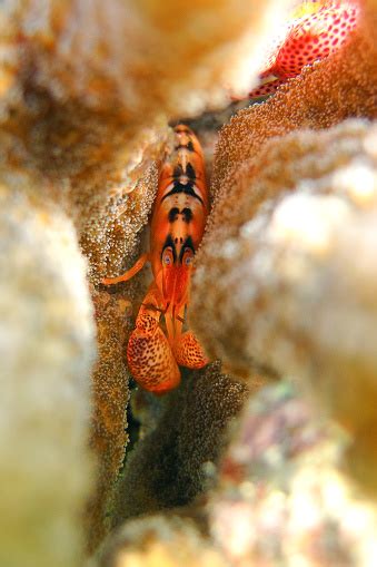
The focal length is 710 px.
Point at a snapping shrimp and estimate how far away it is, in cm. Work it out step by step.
Location: (169, 269)
Opposite edges: (156, 393), (187, 128)
Span in the image = sqrt((187 - 156)^2 + (393 - 128)^2) = 267 px
Real span ≈ 3.6 cm
Depth = focal length * real span / span in the image = 710 * 3.6 / 267 = 9.6 cm
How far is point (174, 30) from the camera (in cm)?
5.2
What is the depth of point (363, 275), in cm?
4.8
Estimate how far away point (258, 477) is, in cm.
5.1
